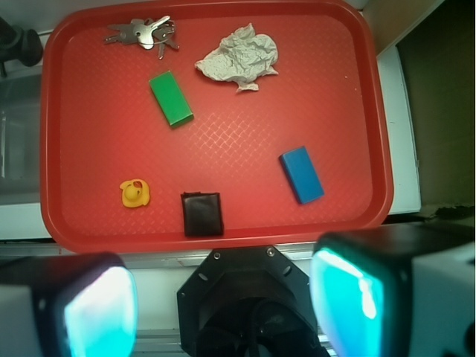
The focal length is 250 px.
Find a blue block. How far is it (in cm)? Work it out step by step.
Location: (300, 173)
Edges: (291, 151), (313, 201)
Size in the image = sqrt((313 - 291)^2 + (201 - 151)^2) = 55 px
True size ≈ 6.5 cm
Distance from the camera = focal length * true size / size in the image = 250 * 6.5 / 55 = 29.5 cm
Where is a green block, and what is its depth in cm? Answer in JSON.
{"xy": [171, 99], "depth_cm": 29.4}
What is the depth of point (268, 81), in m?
0.308
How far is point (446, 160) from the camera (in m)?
0.266
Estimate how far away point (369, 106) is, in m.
0.302
